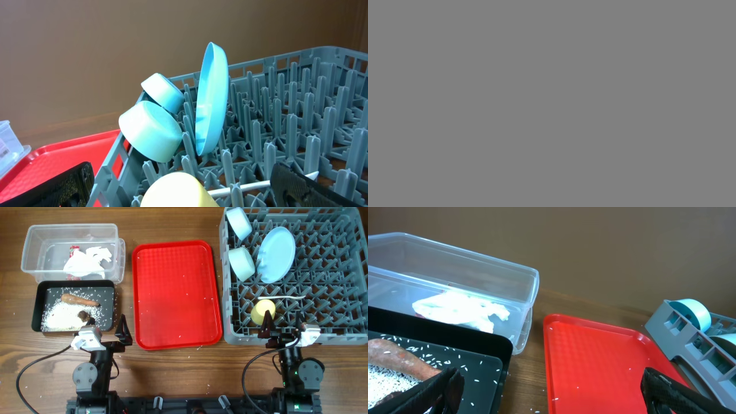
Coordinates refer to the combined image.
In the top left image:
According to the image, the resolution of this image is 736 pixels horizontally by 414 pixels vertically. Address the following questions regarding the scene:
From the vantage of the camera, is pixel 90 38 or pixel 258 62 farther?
pixel 90 38

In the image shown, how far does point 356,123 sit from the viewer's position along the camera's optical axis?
0.332m

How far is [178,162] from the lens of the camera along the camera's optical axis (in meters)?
0.339

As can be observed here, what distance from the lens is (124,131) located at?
28.7 centimetres

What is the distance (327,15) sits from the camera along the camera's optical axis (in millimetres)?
532

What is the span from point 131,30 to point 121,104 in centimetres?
25.0

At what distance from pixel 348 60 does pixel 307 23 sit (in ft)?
0.601

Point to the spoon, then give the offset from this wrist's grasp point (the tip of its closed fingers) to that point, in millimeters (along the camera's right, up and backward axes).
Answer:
(247, 185), offset (85, -73, -146)

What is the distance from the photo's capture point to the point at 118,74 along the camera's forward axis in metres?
0.605

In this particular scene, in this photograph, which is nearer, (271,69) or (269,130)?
(269,130)

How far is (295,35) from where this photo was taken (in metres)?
0.555

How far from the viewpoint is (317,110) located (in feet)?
1.229

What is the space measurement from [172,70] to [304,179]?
0.549 meters

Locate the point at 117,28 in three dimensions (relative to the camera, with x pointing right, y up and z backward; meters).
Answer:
(-0.189, 0.219, -0.544)

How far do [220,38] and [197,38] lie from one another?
0.215 ft

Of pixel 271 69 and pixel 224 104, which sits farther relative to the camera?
pixel 271 69

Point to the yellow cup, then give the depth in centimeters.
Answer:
(172, 193), 16.0 centimeters

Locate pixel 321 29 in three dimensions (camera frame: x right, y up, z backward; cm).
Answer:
(41.5, 21.8, -54.8)

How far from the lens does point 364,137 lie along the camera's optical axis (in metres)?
0.213
